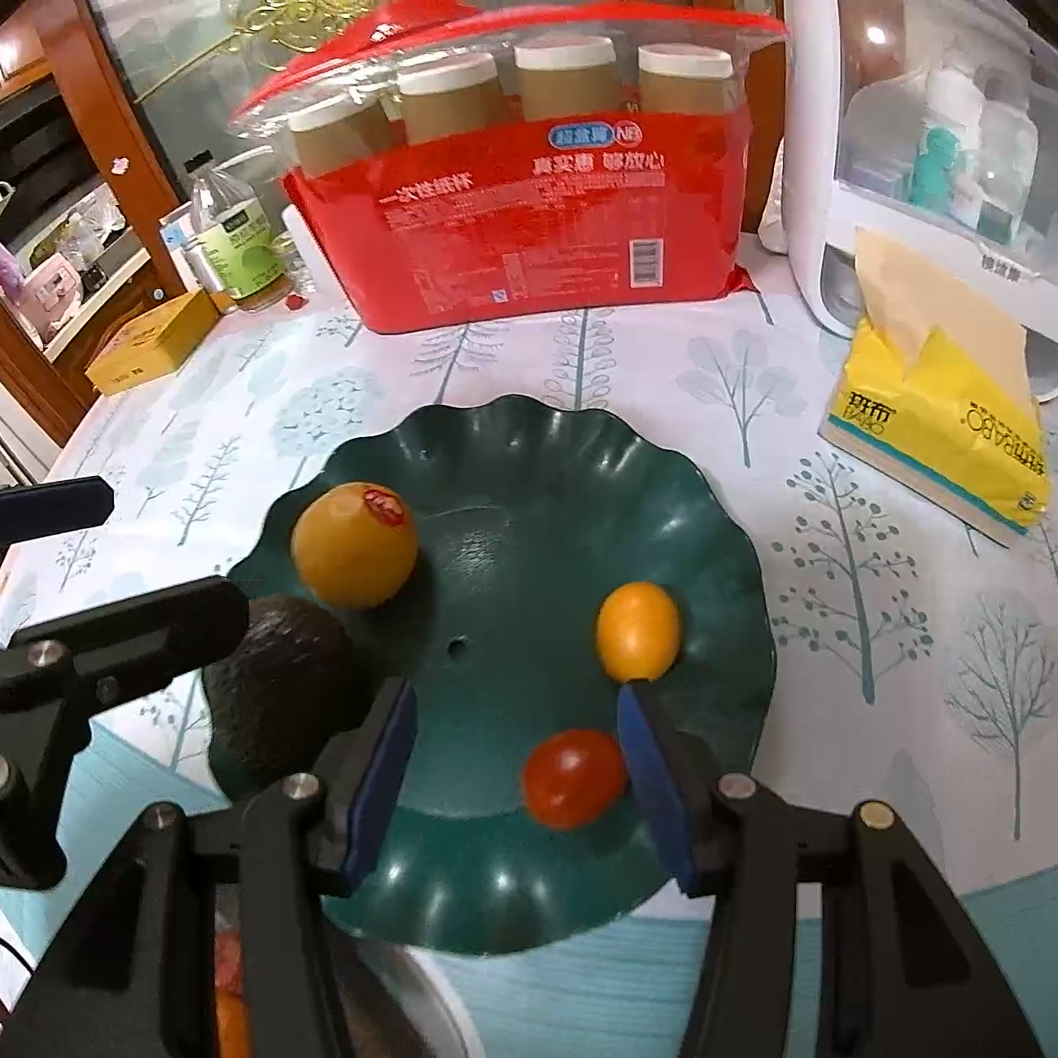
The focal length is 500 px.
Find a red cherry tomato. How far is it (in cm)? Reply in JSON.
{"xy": [574, 778], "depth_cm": 14.5}
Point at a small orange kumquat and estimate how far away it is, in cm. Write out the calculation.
Position in the image: (637, 631)
Endpoints: (594, 635), (683, 628)
Span in the image = sqrt((683 - 594)^2 + (635 - 628)^2) = 89 px
Real span: about 3.2 cm
Depth = focal length * real span / span in the image = 500 * 3.2 / 89 = 18.0 cm
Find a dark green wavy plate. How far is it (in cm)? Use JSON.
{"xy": [727, 570], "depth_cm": 17.7}
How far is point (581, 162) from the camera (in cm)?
20.8
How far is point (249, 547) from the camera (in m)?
0.261
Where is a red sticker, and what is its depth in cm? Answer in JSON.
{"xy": [384, 508], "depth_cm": 19.7}
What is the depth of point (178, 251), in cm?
41.8
